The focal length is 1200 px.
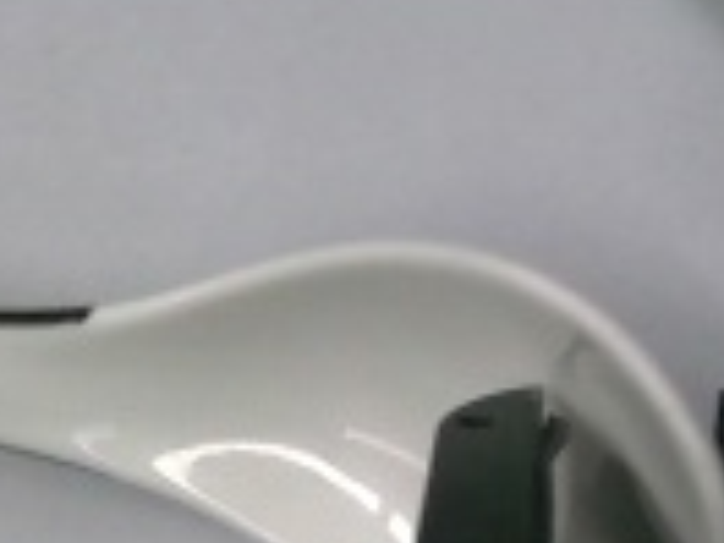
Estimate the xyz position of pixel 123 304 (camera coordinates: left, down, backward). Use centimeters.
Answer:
(2.8, 0.4, -14.6)

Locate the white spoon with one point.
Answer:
(287, 403)

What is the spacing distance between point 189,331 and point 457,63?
0.164ft

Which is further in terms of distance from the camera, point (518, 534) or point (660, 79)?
point (660, 79)

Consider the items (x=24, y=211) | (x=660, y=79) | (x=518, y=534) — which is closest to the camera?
(x=518, y=534)

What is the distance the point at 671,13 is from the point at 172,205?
0.208 feet

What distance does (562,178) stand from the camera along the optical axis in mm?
133

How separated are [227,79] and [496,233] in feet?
0.146

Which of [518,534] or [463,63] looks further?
[463,63]

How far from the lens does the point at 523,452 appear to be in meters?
0.084

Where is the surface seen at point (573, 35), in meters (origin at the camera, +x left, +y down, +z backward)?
(-0.025, -0.027, -0.141)

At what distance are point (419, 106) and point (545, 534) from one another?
7.9 centimetres

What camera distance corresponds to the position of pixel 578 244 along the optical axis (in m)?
0.128

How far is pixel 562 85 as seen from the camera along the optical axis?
5.44 inches

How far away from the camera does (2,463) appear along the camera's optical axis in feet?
0.465

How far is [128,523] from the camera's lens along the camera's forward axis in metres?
0.132

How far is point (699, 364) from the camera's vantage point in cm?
11.7

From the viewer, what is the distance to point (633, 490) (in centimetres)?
9.1
